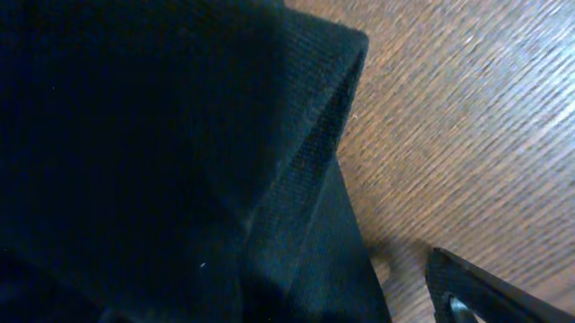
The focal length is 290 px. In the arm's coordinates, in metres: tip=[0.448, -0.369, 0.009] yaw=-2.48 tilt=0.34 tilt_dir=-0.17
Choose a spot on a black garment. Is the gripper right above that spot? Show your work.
Black garment: pixel (176, 207)
Going straight down, the gripper lands at: (287, 260)
Gap right in the image ≈ -0.032 m
Gap up in the image ≈ 0.020 m
Image right, in the arm's axes = (cos(yaw), sin(yaw)) = (cos(-2.48), sin(-2.48)) = (-0.789, -0.614)
Image up, in the arm's axes = (-sin(yaw), cos(yaw)) = (0.614, -0.789)
Move = gap right × image right + gap up × image up = -0.032 × (-0.789, -0.614) + 0.020 × (0.614, -0.789) = (0.038, 0.004) m
Target = tip + move = (0.448, -0.369) + (0.038, 0.004) = (0.486, -0.365) m
Distance to move = √(0.038² + 0.004²) = 0.038 m
Lined up (within 0.02 m)? 0.038 ≥ 0.02, so no
